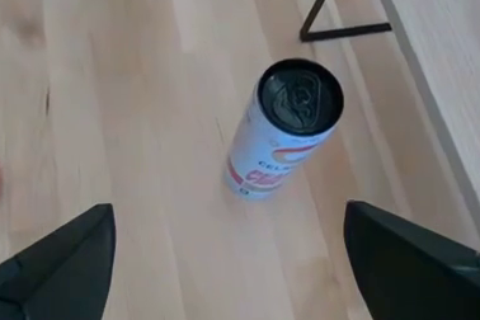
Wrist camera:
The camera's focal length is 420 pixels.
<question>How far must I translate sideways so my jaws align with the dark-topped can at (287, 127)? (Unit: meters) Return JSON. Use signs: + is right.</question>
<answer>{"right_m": 0.048}</answer>
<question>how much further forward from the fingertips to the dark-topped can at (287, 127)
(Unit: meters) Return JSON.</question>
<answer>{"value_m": 0.146}</answer>
